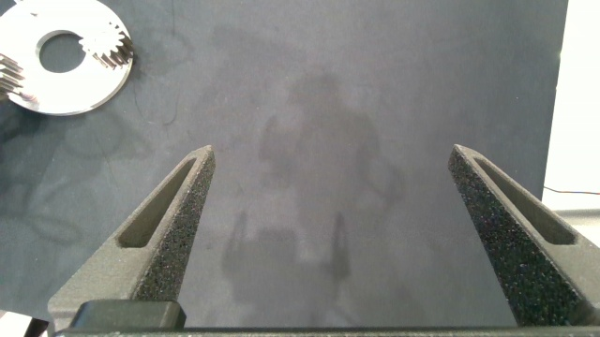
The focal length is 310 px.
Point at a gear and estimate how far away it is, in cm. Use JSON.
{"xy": [109, 45], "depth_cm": 30.1}
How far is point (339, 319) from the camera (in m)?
0.32
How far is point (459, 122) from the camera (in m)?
0.37
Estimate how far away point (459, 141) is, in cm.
36.8
